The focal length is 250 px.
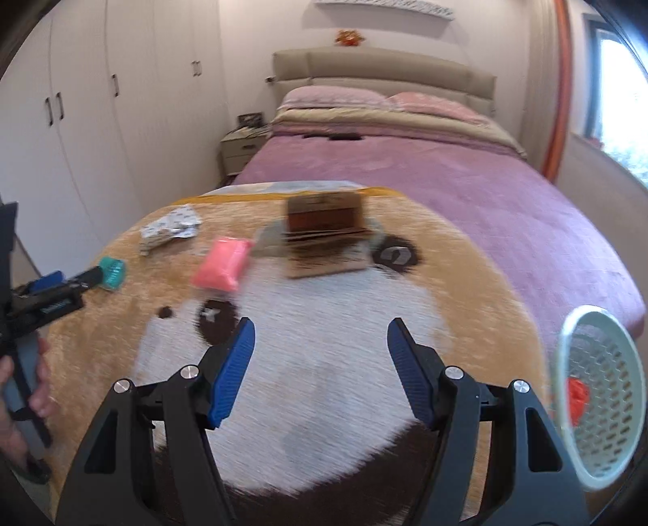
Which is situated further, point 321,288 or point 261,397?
point 321,288

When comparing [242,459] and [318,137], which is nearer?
[242,459]

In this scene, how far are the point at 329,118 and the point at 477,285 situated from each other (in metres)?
1.355

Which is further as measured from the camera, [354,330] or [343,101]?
[343,101]

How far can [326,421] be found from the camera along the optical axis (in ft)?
0.468

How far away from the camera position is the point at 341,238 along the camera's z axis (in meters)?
0.236

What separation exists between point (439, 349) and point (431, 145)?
134.4 centimetres

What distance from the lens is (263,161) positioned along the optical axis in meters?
1.014

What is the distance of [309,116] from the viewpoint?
126.4cm

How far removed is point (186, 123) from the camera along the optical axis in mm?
1324

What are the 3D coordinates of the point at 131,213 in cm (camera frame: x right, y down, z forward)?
(-97.6, -25.6, 97.6)

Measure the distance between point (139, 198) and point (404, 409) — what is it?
1425 mm

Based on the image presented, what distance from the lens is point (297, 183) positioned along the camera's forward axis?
37.9cm

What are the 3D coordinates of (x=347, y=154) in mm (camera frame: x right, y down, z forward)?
(110, -482, 1033)

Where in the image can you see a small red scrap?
[577,399]

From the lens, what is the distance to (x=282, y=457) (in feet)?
0.409

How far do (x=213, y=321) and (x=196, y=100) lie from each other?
1.882 metres

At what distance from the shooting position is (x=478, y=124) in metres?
1.249
